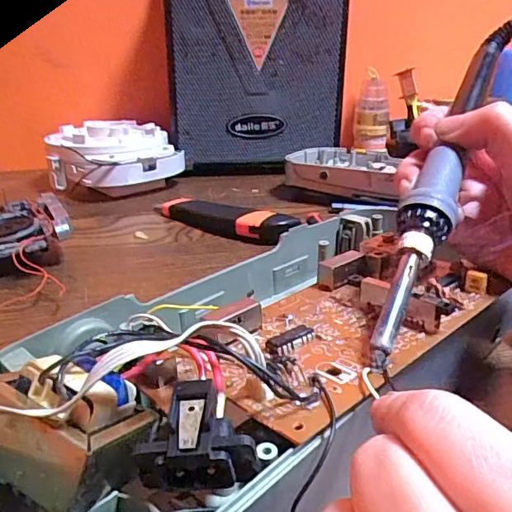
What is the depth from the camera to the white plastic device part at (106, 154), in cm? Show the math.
Opposite edges: (46, 158), (185, 158)
True span parallel to the image plane ≈ 16.5 cm
Apparent span = 185 - 46 = 139 px
Focal length ≈ 510 px
Distance = focal length * true span / apparent span = 510 * 16.5 / 139 = 60.5 cm
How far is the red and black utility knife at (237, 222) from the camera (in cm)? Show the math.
Opposite edges: (154, 209), (289, 230)
True span parallel to the image plane ≈ 12.6 cm
Apparent span = sqrt((289 - 154)^2 + (230 - 209)^2) = 137 px
Distance = focal length * true span / apparent span = 510 * 12.6 / 137 = 46.9 cm
